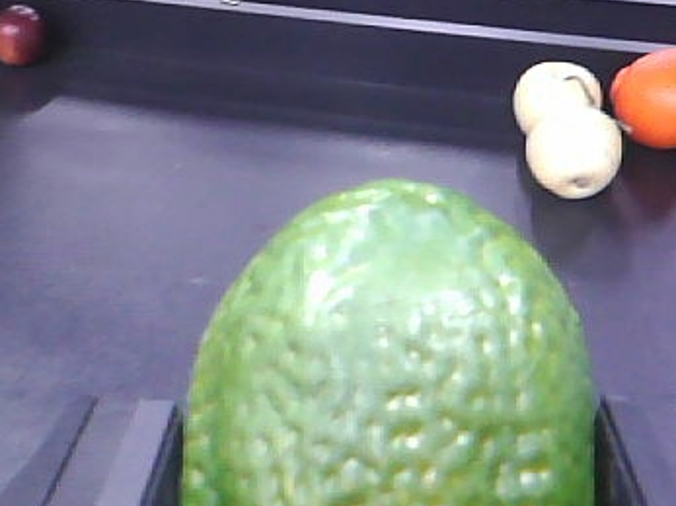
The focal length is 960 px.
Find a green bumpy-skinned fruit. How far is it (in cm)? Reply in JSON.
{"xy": [386, 442], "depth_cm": 10.3}
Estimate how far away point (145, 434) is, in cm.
10.7
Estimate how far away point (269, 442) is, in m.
0.105
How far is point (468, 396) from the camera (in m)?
0.106
